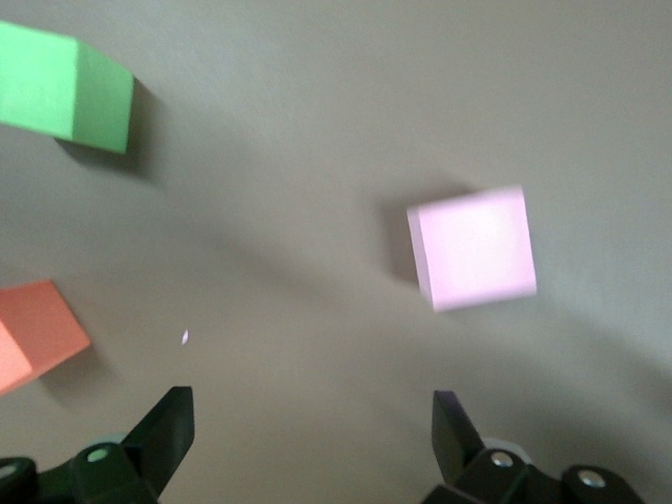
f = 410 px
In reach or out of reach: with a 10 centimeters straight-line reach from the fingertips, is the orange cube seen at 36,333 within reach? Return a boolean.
false
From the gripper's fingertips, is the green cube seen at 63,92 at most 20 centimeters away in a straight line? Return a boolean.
false
